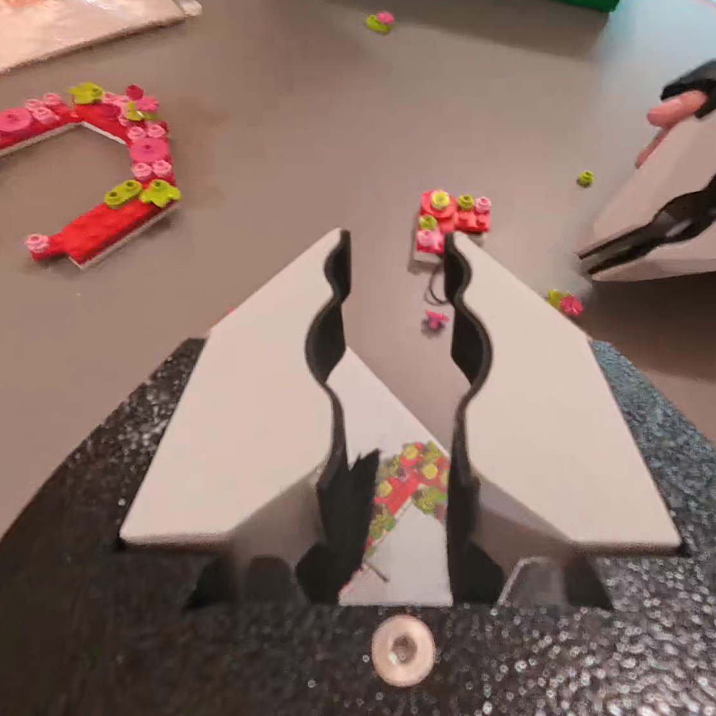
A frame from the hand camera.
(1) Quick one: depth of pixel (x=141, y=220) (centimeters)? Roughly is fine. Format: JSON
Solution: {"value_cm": 22}
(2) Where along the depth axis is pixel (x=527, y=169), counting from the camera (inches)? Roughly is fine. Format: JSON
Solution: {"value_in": 10}
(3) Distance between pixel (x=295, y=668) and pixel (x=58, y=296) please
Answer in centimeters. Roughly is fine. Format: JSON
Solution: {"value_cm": 20}
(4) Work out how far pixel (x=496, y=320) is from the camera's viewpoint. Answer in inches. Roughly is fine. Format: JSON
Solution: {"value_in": 4}
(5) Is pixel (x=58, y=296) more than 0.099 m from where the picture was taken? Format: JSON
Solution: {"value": true}
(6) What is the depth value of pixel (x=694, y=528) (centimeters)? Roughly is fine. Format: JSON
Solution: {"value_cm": 7}
